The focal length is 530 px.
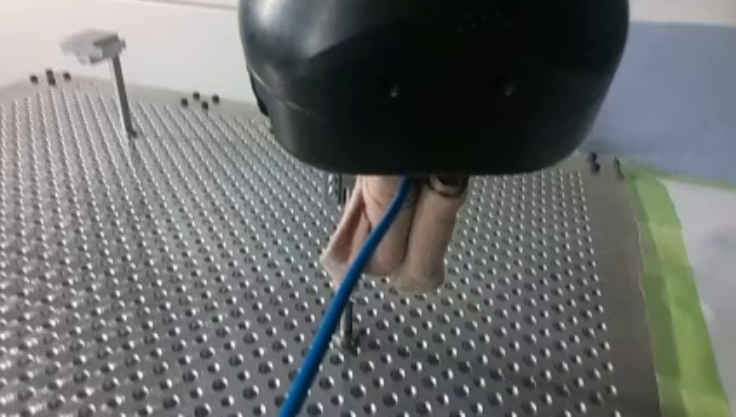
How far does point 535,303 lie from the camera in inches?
15.65

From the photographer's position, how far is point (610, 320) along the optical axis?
38.6cm

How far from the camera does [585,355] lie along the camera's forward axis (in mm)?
355

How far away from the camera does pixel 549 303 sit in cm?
39.8

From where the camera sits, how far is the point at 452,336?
36.2cm

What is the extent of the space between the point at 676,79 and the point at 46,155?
2.899 feet

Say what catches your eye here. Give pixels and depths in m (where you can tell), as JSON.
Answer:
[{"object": "blue cable", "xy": [335, 308]}, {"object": "thin post", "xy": [348, 329], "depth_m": 0.344}]

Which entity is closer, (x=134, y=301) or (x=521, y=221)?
(x=134, y=301)

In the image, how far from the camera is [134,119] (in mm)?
662

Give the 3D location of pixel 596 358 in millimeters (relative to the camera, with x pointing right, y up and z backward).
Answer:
(148, -89, -352)

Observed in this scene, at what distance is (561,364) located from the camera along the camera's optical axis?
34.7 centimetres

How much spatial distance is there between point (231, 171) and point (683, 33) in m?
0.859

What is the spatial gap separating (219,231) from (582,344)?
0.301 meters

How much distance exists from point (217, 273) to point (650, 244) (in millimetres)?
377

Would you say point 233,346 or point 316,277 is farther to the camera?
point 316,277

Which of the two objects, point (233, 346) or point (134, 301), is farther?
point (134, 301)

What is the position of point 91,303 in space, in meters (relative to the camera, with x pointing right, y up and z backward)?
(-0.200, -0.055, -0.375)

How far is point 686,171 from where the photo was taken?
65.7 centimetres
